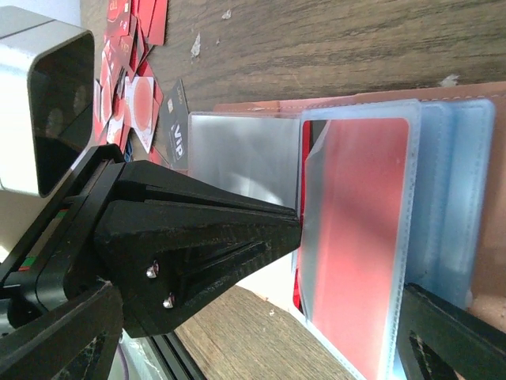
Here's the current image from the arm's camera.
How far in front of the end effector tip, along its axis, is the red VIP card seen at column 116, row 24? 32.4 cm ahead.
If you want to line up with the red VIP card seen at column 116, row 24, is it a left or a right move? The answer is left.
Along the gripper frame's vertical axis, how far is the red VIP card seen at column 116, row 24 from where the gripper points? It's 9.5 cm up.
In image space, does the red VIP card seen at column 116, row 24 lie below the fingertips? No.
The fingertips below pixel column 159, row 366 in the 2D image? No.
